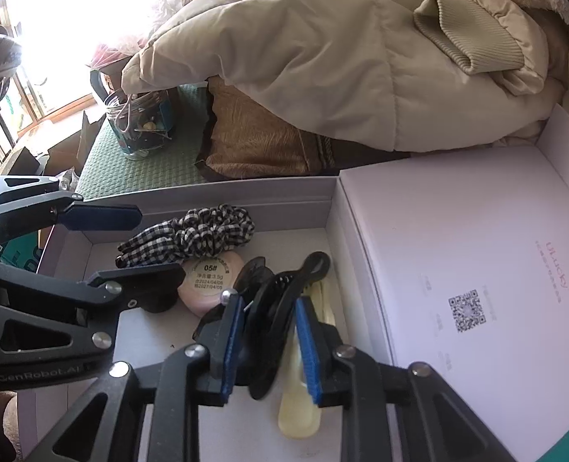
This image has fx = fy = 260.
How far back from the lens is the black-and-white checked scrunchie at (195, 235)? [millimeters]
149 mm
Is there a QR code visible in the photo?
Yes, there is.
Ranking the open white box at (229, 197) and the pale yellow clip at (299, 413) by distance from the camera, which comes out farther?
the open white box
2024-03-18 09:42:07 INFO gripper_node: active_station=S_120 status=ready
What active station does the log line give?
The active station in the log line is S_120.
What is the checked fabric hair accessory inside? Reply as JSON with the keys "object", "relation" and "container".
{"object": "checked fabric hair accessory", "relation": "in", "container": "open box"}
How far does the camera sit from the round pink compact at (208, 280)? [millimeters]
156 mm
Range to the point at (395, 57)? [millimeters]
118 mm
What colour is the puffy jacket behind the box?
Beige
